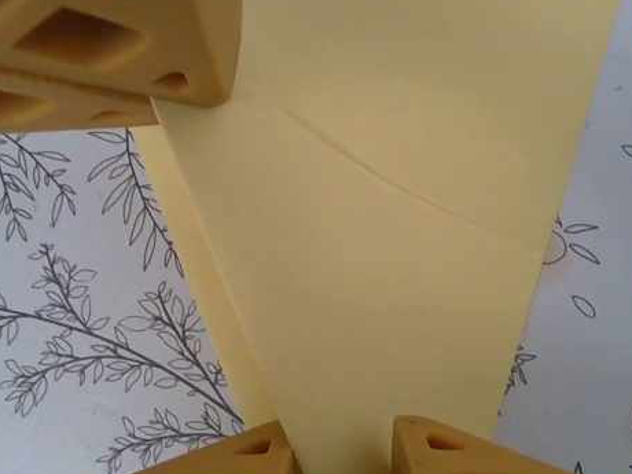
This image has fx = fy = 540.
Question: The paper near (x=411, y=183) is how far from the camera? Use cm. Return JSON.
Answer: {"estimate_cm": 11.1}

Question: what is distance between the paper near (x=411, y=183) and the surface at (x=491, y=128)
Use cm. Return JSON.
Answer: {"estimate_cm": 2.2}

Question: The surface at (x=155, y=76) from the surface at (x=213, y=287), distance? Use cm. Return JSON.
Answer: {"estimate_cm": 5.9}

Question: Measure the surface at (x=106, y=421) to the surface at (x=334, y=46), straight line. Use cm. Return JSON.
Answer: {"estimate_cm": 9.1}

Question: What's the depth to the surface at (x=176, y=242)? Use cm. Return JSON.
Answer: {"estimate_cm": 11.9}

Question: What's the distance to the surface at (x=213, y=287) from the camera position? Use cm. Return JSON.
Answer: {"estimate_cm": 11.6}

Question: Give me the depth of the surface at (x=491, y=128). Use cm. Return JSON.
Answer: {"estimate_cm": 11.5}

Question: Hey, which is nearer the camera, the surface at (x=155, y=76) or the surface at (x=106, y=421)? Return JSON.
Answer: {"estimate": "surface at (x=155, y=76)"}

